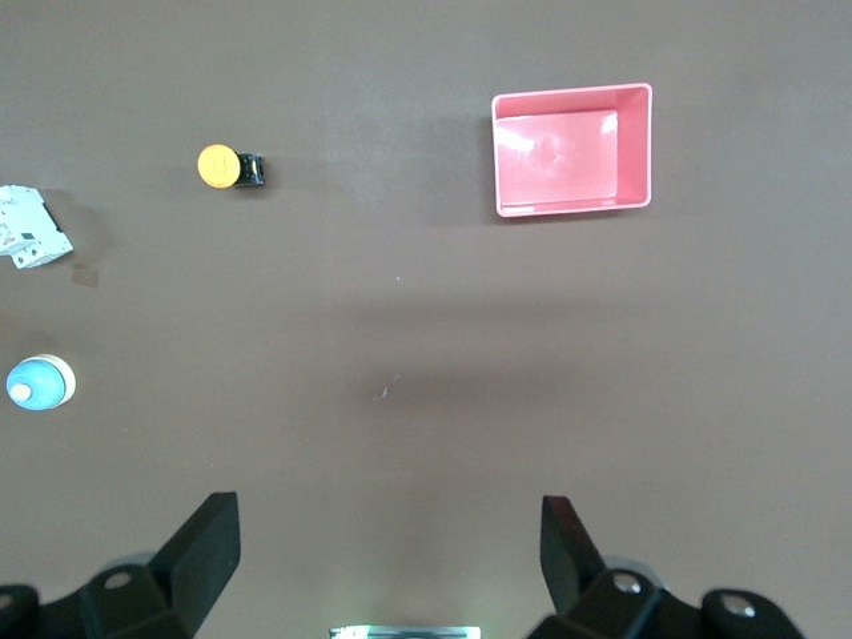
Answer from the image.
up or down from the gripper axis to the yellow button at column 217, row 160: up
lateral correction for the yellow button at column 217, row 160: left
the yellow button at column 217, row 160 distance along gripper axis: 331 millimeters
